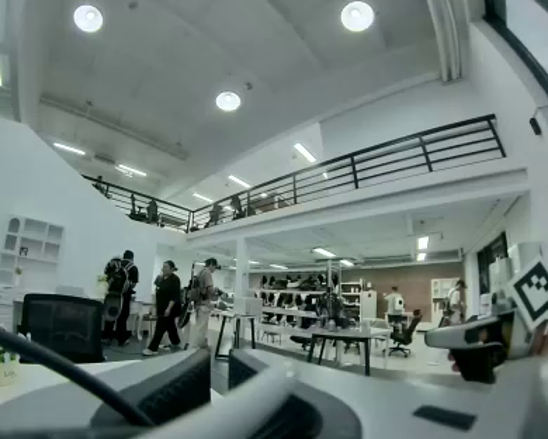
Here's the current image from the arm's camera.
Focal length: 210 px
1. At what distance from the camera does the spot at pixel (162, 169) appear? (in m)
Its depth is about 7.748 m.
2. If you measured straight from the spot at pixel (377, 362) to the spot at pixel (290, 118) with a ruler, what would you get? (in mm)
Roughly 5672 mm.
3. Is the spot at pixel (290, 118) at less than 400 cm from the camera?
nope
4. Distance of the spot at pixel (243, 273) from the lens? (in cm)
Its depth is about 473.2 cm.
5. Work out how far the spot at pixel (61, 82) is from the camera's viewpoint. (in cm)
Close to 335.3 cm.
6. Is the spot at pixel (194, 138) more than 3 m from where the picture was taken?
yep
